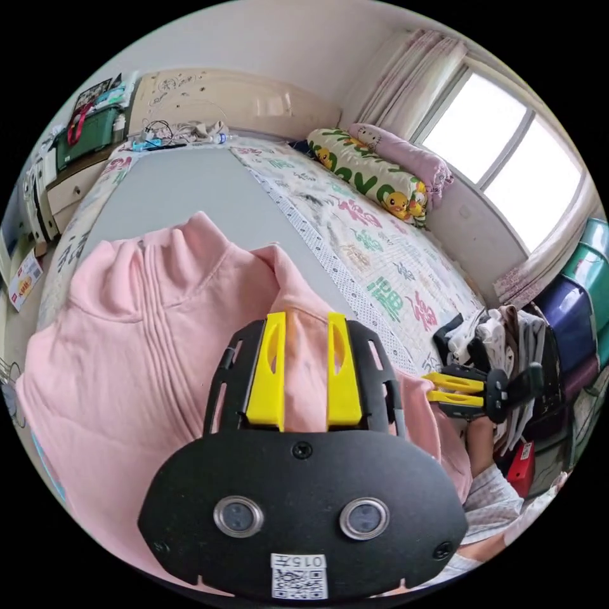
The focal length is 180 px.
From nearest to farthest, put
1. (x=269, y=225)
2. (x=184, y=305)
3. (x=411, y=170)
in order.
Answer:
(x=184, y=305) < (x=269, y=225) < (x=411, y=170)

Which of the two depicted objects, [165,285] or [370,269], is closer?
[165,285]

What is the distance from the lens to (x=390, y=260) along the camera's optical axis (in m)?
0.840

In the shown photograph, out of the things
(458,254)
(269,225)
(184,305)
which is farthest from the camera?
(458,254)

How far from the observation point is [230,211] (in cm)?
57.0

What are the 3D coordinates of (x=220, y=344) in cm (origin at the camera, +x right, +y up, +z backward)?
(-16.0, -6.4, -30.7)

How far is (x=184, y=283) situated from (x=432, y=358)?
0.829m

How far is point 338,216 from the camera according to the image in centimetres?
87.8

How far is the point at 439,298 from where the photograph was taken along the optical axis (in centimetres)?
87.4

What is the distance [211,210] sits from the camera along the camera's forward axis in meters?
0.534

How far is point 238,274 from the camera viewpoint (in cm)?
37.4

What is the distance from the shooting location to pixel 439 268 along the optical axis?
120.9 centimetres

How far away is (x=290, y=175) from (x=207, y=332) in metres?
1.297

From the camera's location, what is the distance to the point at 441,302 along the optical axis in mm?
862

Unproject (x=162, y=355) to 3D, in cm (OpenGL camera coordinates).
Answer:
(-25.8, -8.2, -25.0)

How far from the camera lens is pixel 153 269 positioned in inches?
12.45

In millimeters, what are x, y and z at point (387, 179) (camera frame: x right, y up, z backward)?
(785, 1252, -1329)

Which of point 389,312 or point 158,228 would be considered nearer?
point 158,228

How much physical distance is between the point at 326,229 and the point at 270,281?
1.581ft

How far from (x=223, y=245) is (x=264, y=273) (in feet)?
0.394

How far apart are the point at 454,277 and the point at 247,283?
184.8 centimetres

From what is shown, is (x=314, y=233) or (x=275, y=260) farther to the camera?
(x=314, y=233)

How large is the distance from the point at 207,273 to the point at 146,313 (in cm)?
16.1
